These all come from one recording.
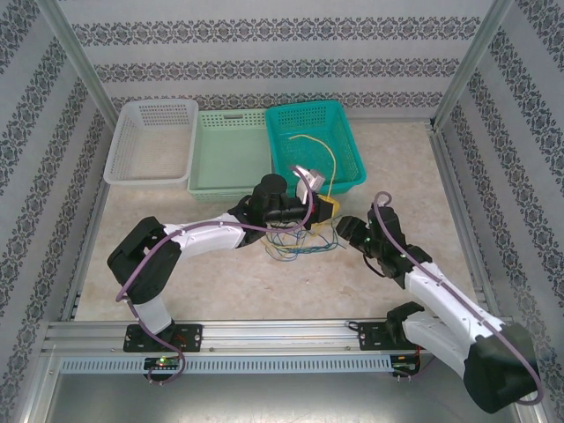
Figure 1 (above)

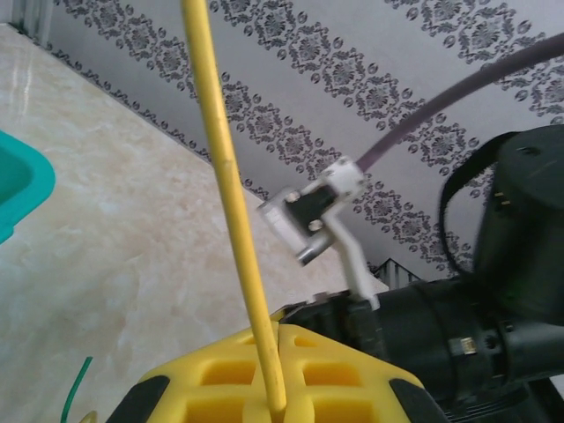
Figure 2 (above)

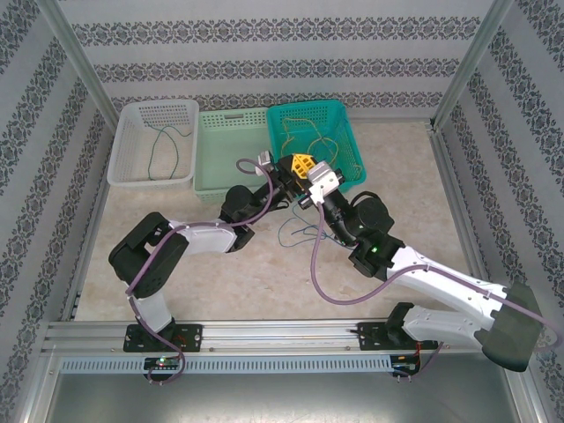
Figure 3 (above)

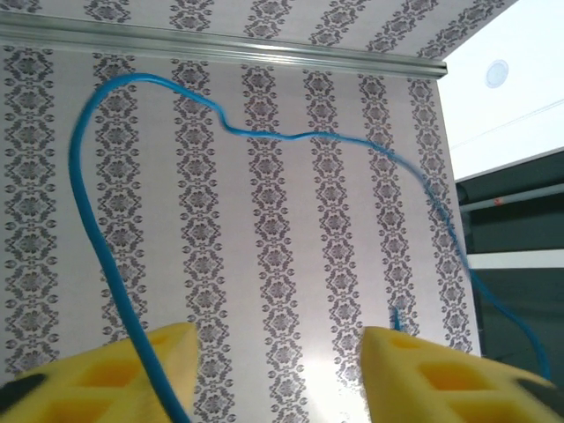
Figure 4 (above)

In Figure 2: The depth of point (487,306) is 15.5 cm.
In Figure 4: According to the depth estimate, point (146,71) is 63.5 cm from the camera.
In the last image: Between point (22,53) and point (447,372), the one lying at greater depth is point (22,53).
